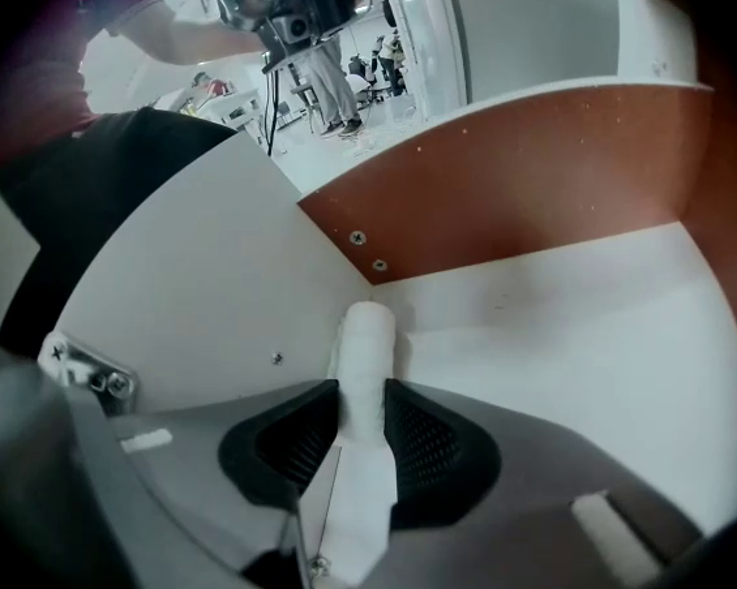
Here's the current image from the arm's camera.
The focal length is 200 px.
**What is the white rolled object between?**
It is between the two black fingertips of the gripper.

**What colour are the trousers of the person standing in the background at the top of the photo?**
Light grey

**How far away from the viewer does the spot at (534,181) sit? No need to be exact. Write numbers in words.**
Eight centimetres

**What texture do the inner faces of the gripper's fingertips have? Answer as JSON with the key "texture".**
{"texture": "small raised bumps in a grid"}

